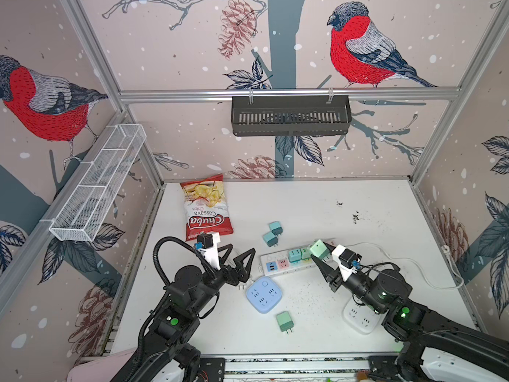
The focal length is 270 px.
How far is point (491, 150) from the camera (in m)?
0.802
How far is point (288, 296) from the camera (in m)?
0.889
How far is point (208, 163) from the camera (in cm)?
121.9
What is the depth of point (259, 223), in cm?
107.5
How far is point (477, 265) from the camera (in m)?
0.887
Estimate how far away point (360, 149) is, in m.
1.164
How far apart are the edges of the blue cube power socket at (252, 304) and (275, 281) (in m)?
0.103
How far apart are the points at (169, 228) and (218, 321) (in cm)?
43.1
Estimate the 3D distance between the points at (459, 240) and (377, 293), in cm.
61.1
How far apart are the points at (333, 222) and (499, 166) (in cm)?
54.2
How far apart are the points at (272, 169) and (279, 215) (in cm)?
25.6
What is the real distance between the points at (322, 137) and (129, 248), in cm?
90.2
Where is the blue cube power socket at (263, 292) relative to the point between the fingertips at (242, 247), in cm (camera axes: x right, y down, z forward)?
5.4, 16.8, 13.1
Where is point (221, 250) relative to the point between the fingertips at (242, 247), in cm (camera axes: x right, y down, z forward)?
-5.9, 0.7, 0.1
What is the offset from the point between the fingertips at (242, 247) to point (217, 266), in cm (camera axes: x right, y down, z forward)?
-5.0, 3.0, -8.8
